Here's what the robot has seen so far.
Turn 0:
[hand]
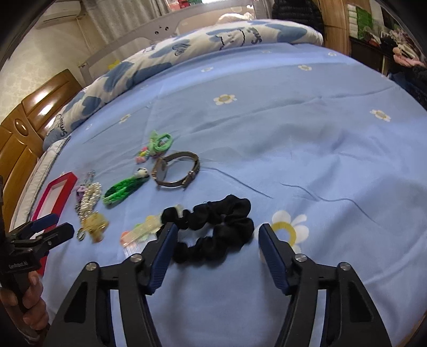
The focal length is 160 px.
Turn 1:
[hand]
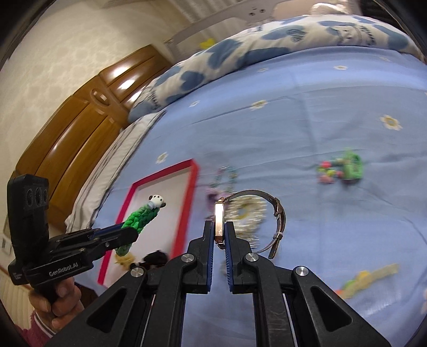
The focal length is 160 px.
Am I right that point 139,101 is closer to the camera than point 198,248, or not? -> No
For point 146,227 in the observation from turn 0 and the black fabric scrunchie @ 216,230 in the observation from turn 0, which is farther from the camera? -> Point 146,227 in the observation from turn 0
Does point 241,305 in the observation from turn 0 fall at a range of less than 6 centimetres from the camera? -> No
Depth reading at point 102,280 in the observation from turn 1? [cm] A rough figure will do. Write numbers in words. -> Twenty-five centimetres
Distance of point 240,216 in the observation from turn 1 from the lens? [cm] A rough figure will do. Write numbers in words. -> Twenty-three centimetres
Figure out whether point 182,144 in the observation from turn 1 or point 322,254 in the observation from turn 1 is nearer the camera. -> Point 322,254 in the observation from turn 1
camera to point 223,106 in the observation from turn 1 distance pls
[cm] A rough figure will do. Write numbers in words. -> Forty-nine centimetres
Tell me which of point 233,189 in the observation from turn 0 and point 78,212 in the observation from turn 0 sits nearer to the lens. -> Point 233,189 in the observation from turn 0
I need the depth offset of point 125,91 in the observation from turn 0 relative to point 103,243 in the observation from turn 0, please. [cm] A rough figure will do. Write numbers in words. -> Forty-seven centimetres
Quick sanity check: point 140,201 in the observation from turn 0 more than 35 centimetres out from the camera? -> No
